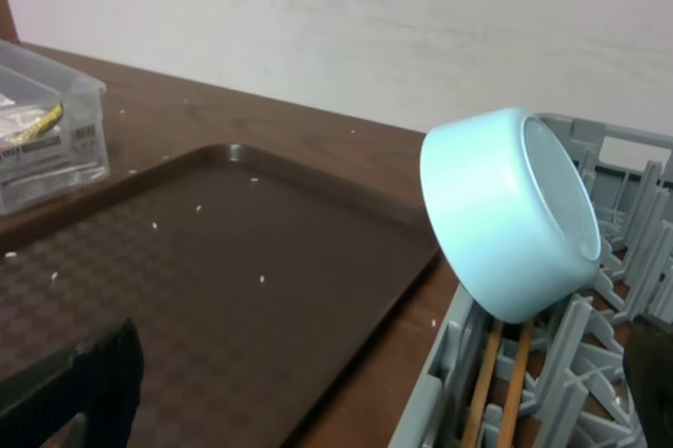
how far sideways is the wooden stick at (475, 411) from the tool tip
1.9 in right

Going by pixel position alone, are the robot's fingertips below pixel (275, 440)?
no

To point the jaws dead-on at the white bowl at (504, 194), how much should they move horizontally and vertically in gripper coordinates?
2.1 in right, then 0.8 in down

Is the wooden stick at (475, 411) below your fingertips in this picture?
yes

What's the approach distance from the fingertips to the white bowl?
4.7 in

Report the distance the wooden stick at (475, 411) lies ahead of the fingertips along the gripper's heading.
4.3 in

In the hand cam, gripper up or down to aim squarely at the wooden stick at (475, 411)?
down

